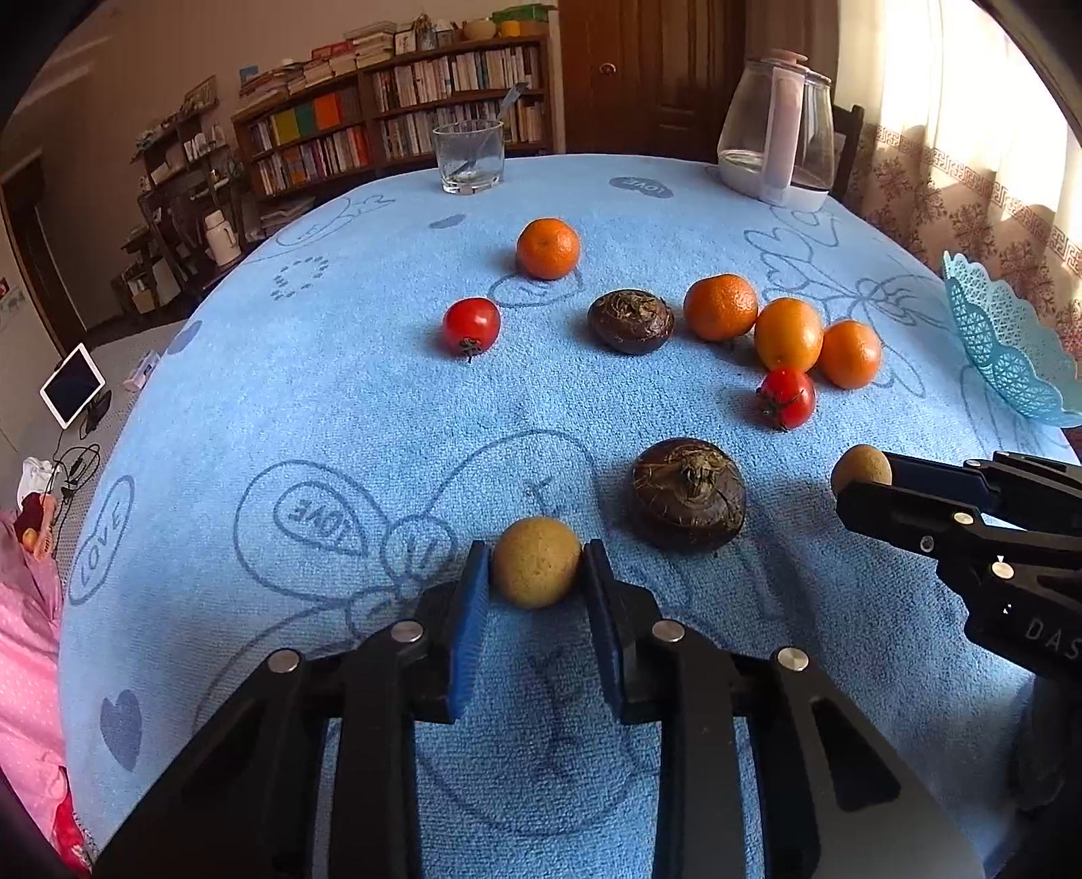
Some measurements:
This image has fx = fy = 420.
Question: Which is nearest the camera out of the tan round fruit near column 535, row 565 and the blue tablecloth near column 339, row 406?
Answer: tan round fruit

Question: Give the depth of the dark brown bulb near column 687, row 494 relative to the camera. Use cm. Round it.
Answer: 12

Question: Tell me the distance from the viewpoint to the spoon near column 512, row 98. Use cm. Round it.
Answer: 30

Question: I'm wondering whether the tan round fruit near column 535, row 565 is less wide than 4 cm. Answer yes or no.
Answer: Yes.

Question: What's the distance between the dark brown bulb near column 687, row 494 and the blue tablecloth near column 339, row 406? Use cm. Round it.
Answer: 15

